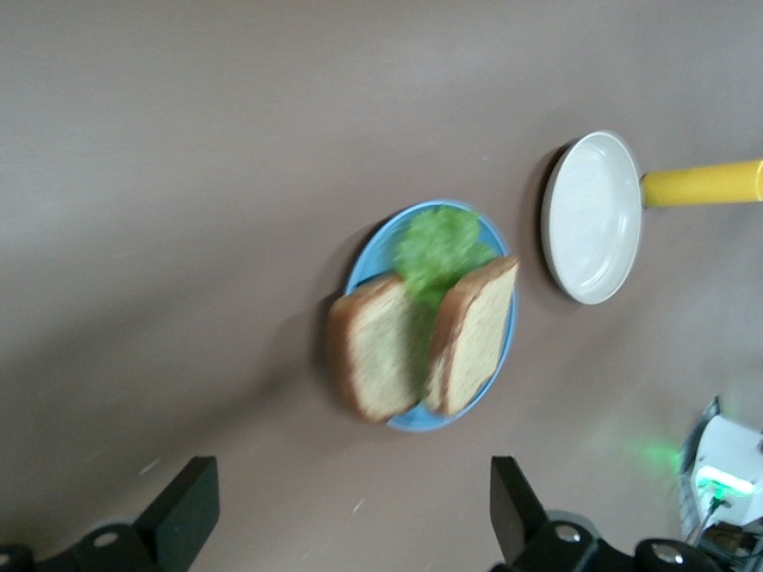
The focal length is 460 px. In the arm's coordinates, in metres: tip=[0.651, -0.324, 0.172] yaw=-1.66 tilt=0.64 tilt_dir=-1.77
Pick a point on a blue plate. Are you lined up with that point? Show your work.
Blue plate: pixel (374, 261)
Where the gripper would land if it went straight down: (212, 356)
Error right in the picture: about 0.123 m
Error up in the picture: about 0.054 m
Picture right, in the arm's axes = (cos(yaw), sin(yaw)) = (cos(-1.66), sin(-1.66)) = (-0.089, -0.996)
Picture up, in the arm's axes = (-sin(yaw), cos(yaw)) = (0.996, -0.089)
Move = error right * picture right + error up * picture up = 0.123 * (-0.089, -0.996) + 0.054 * (0.996, -0.089) = (0.043, -0.127) m
Goal = tip + move = (0.651, -0.324) + (0.043, -0.127) = (0.694, -0.451) m
Distance to move = sqrt(0.043^2 + (-0.127)^2) = 0.134 m
Lined up (within 0.02 m)? 0.134 >= 0.02, so no
